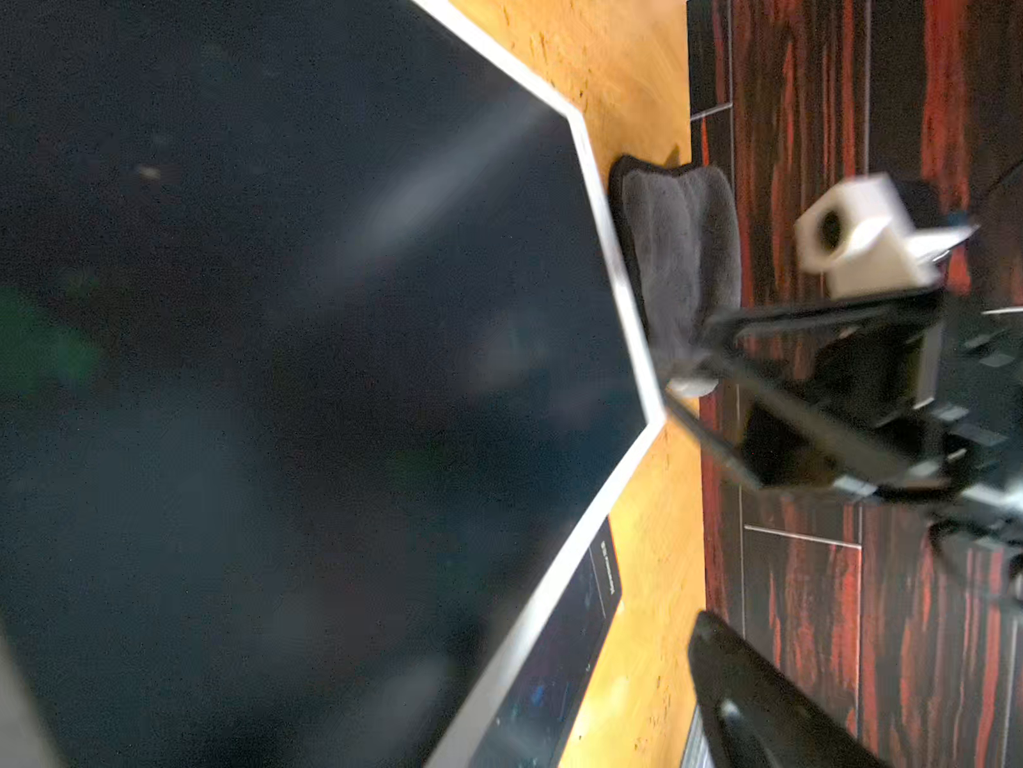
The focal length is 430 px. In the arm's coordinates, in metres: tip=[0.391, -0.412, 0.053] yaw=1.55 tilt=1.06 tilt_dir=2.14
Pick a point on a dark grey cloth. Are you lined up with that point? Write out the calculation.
Dark grey cloth: pixel (680, 265)
Spot straight below the gripper: (410, 606)
Offset right in the picture: about 0.256 m
Offset up in the picture: about 0.141 m
Picture right, in the arm's axes = (cos(yaw), sin(yaw)) = (cos(1.55), sin(1.55)) = (0.021, 1.000)
Picture up, in the arm's axes = (-sin(yaw), cos(yaw)) = (-1.000, 0.021)
Move = offset right * picture right + offset up * picture up = 0.256 * (0.021, 1.000) + 0.141 * (-1.000, 0.021) = (-0.136, 0.259) m
Target = tip + move = (0.391, -0.412) + (-0.136, 0.259) = (0.255, -0.153) m
Length of the move = sqrt((-0.136)^2 + 0.259^2) = 0.293 m
Lined up (within 0.02 m)? 0.293 >= 0.02, so no
